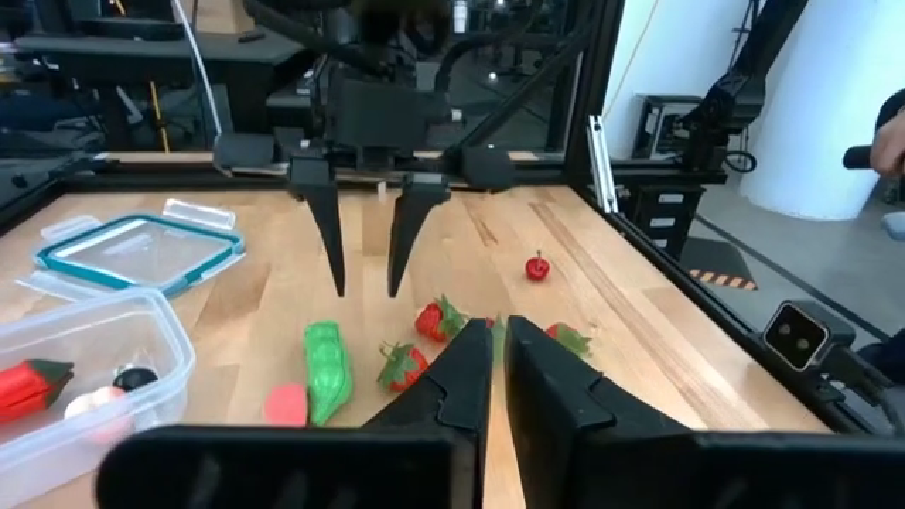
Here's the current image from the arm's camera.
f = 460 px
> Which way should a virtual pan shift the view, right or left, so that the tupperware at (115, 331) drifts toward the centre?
Left.
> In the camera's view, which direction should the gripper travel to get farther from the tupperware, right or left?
Right.
